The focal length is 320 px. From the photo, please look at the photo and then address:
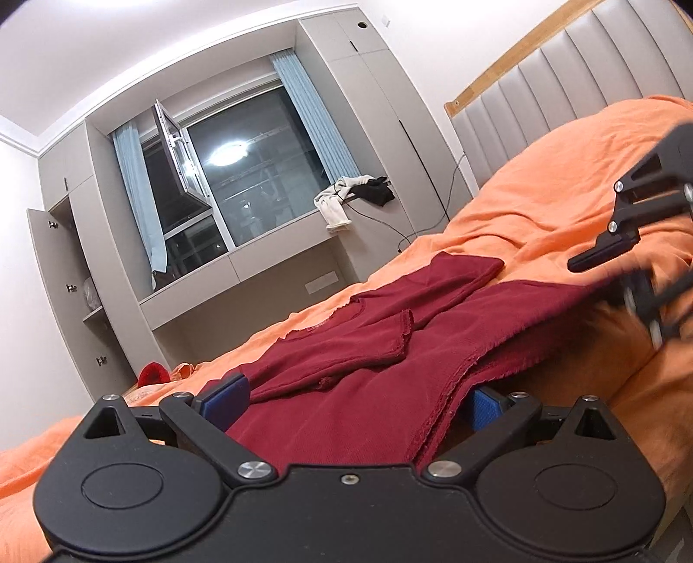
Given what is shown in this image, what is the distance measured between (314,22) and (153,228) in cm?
209.0

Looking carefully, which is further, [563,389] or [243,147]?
[243,147]

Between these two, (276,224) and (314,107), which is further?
(276,224)

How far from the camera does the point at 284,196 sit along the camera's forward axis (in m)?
2.80

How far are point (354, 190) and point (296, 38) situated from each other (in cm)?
159.8

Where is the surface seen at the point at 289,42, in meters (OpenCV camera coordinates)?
(-0.543, -2.218, 2.115)

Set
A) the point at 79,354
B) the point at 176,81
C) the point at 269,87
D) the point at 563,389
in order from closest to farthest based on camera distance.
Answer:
the point at 563,389
the point at 79,354
the point at 176,81
the point at 269,87

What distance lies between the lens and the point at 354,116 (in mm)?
2036

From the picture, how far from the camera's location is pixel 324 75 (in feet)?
6.79

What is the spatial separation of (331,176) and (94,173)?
73.80 inches

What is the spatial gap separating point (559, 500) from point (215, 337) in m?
2.63

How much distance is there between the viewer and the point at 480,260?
48.8 centimetres

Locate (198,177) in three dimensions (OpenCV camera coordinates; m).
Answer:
(-1.322, -1.040, 2.432)

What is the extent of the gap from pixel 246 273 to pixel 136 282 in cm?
83.0

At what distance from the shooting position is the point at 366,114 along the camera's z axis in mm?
2017

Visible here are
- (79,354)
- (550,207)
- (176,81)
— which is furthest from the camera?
(176,81)

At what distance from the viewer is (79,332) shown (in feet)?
5.40

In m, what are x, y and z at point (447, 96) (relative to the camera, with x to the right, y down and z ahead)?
(0.650, -1.371, 1.821)

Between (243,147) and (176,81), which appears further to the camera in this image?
(243,147)

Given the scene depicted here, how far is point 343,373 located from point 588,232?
389 mm

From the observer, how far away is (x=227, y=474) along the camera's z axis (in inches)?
2.37

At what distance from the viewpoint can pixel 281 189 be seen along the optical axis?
2787mm

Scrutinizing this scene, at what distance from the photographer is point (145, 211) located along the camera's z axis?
82.63 inches
